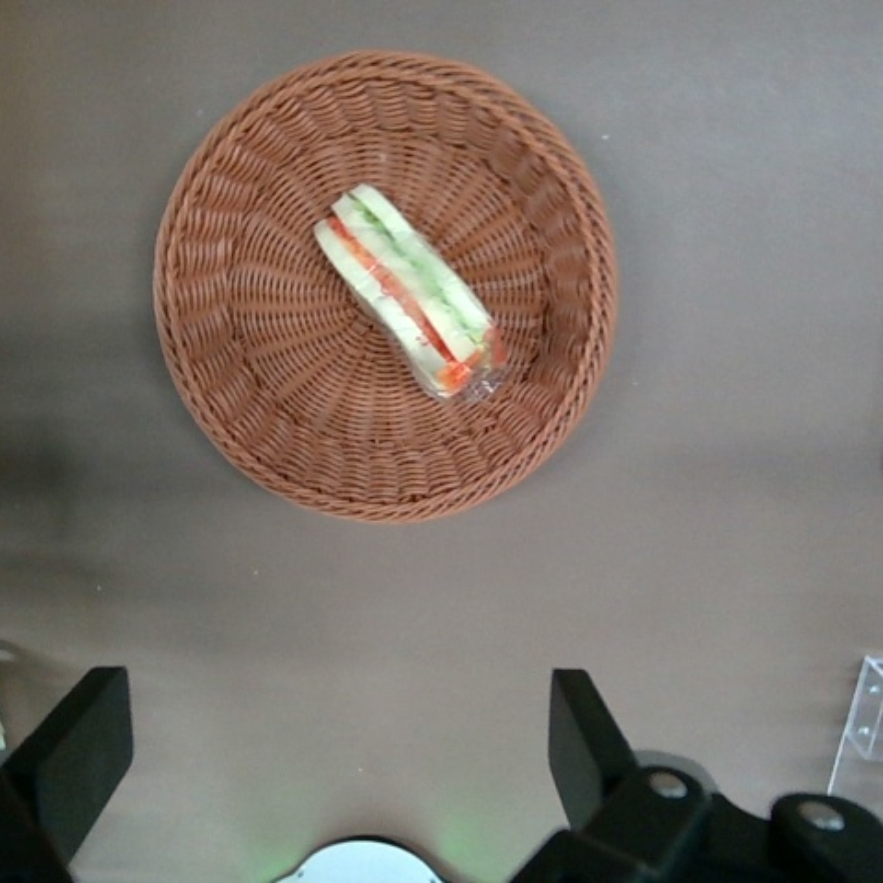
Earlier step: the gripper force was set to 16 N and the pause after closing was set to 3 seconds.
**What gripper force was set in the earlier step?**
The gripper force was set to 16 N.

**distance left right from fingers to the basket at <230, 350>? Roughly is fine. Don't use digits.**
Ten centimetres to the left.

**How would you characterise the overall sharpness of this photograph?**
The image is slightly soft, although the main objects remain clearly recognisable.

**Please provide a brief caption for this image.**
Wrapped sandwich in a wicker basket

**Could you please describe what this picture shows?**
The picture shows a top-down view of a plastic-wrapped sandwich lying in a round brown wicker basket on a grey surface, with black gripper parts visible at the bottom.

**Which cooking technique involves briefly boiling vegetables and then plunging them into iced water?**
Blanching

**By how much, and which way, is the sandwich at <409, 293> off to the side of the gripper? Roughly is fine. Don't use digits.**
Two centimetres to the right.

